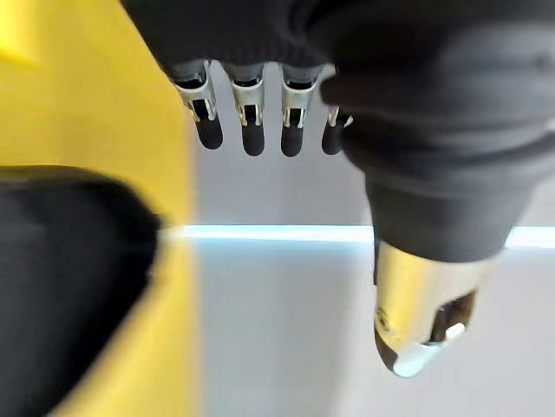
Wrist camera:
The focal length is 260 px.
Looking at this photo, what's the depth of pixel <216, 24>, in mm? Answer: 66 millimetres
How distant is pixel <216, 24> from pixel <48, 275>, in mm? Answer: 172 millimetres
Say whether pixel <255, 27> is located less than 200 millimetres from the camera that shot this. Answer yes or no. Answer: Yes
Estimate the distance that separates pixel <41, 315> and pixel <255, 27>. I need it in mm. Answer: 190 millimetres
So which is further, pixel <414, 366> or pixel <48, 275>? Answer: Pixel <48, 275>
Say which is more distant from the camera: pixel <488, 53> or pixel <41, 315>. Answer: Pixel <41, 315>
pixel <444, 220> further than 40 millimetres from cam
Answer yes or no. Answer: Yes
